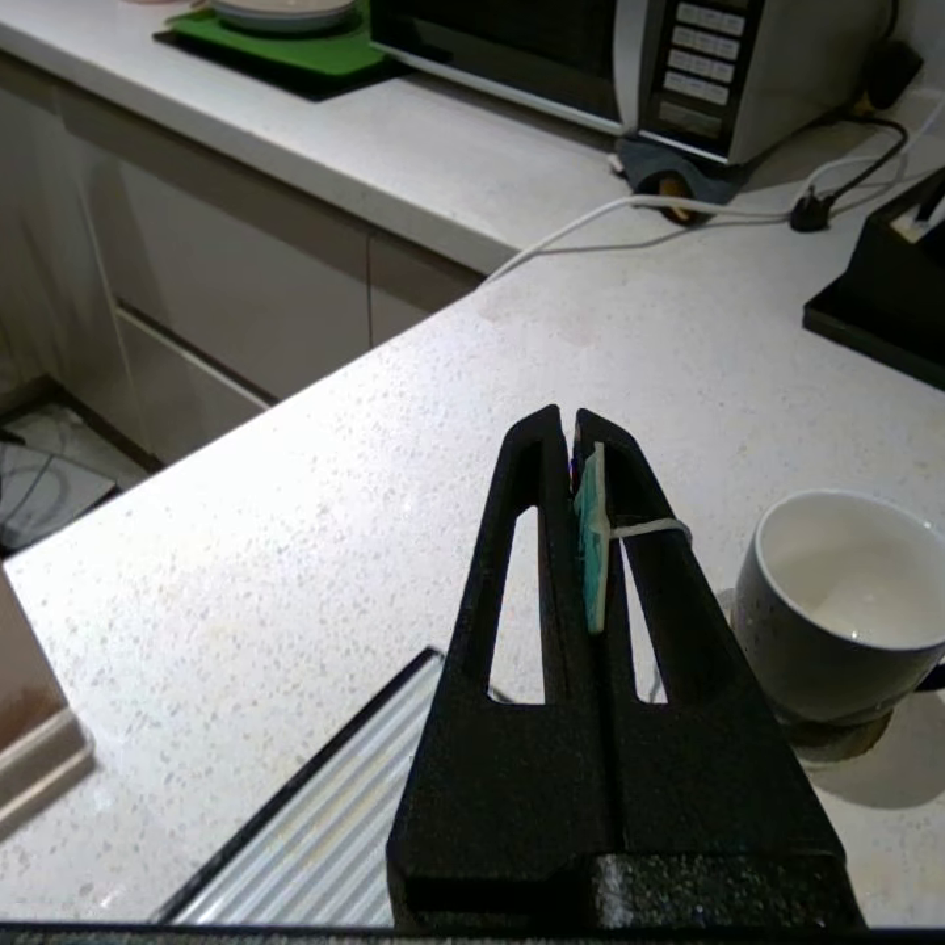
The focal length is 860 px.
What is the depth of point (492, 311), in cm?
66.2
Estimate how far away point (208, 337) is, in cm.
122.9
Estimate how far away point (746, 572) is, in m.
0.370
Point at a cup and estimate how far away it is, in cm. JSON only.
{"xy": [857, 605], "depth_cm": 40.6}
